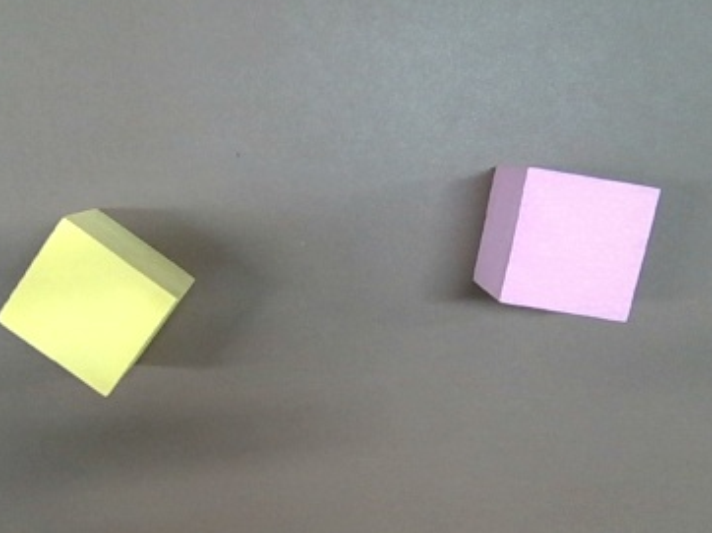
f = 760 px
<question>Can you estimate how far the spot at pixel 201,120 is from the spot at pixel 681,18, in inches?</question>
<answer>9.4</answer>
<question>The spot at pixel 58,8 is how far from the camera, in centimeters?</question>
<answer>37.8</answer>
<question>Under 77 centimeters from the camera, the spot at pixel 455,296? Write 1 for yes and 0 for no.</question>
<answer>1</answer>
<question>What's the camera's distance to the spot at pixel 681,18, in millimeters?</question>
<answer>398</answer>
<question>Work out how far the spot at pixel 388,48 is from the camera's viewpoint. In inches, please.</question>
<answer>15.4</answer>
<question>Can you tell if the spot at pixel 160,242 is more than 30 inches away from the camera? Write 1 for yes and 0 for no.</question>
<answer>0</answer>
